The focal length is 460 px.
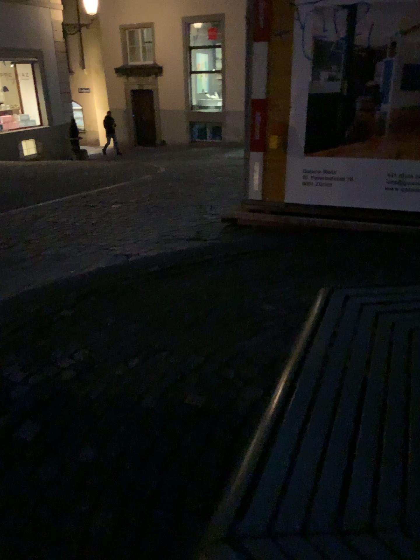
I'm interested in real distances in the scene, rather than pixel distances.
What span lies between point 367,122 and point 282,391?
140 inches

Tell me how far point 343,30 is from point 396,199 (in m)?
1.60

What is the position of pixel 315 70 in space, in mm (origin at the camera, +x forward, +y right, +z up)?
(4281, 988, 1902)

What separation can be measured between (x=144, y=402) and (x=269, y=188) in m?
3.41

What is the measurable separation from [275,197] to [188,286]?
2.01m

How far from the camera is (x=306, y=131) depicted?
14.8 feet

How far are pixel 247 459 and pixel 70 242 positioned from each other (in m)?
3.93

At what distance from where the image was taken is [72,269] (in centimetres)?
402

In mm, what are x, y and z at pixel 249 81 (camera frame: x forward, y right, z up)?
(4543, 399, 1910)

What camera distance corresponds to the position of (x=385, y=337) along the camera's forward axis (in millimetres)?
1785

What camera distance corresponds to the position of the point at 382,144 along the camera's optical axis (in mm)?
4281

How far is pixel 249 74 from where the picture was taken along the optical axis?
4.52m

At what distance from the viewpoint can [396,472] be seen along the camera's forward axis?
119cm

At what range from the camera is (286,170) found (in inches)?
184

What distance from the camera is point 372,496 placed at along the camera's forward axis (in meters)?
1.10

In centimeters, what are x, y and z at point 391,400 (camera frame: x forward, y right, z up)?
(144, 57, -40)

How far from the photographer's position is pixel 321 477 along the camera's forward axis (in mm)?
1194
